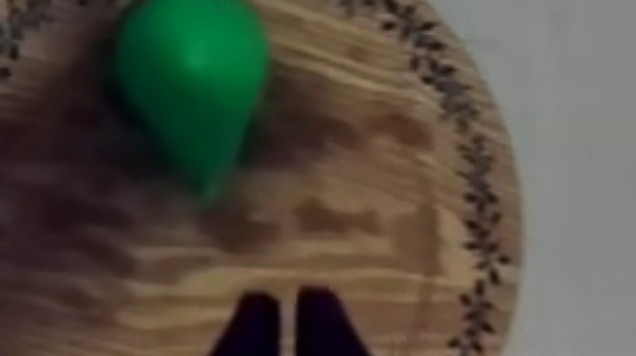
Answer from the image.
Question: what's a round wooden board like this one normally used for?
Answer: serving or setting food on

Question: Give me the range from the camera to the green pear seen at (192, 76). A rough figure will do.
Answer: Roughly 0.30 metres

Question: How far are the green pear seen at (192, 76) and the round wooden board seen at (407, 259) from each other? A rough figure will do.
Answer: Roughly 0.15 metres

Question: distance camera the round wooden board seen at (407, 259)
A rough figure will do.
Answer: Roughly 0.39 metres

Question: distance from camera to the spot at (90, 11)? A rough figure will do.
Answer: Roughly 0.33 metres

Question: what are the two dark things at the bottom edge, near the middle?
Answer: They look like the tips of the gripper's fingers.

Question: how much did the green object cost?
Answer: can't tell from a photo

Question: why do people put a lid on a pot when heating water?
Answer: It keeps the heat in, so the water boils faster.

